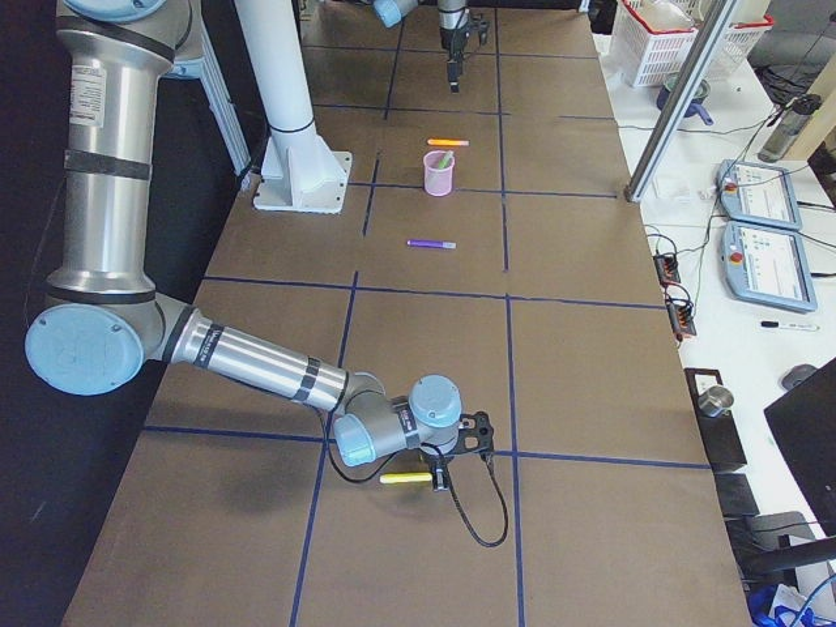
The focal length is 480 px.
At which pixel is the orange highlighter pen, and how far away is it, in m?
(433, 141), 1.603 m
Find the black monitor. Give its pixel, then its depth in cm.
(801, 421), 91.5 cm
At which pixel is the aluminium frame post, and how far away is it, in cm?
(711, 20), 103.3 cm
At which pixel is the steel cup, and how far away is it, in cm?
(713, 400), 108.2 cm
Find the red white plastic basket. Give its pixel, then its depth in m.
(656, 42), 1.819 m
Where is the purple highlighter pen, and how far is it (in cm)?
(444, 244), 133.8 cm
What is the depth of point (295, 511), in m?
0.943
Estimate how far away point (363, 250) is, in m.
1.332
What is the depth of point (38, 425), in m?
0.859
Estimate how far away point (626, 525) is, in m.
0.926
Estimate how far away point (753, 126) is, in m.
1.827
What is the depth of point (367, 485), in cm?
97.5
